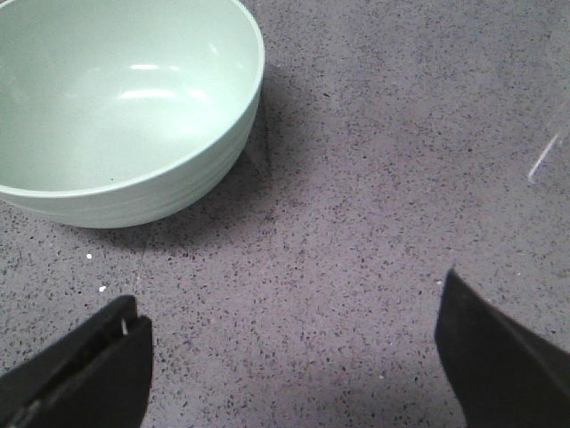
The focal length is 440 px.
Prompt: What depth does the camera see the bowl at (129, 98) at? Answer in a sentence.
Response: The bowl at (129, 98) sits 35.3 cm from the camera.

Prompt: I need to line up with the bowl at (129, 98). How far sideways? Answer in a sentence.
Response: Taken left-right from the claw, the bowl at (129, 98) is located 12.7 cm left.

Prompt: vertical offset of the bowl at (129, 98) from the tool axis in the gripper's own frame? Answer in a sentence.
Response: On the wrist cam picture, the bowl at (129, 98) is away from where the fingers aim, vertically, by 2.6 cm up.

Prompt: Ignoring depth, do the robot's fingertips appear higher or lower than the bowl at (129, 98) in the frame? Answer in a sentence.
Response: The robot's fingertips are lower in the frame.

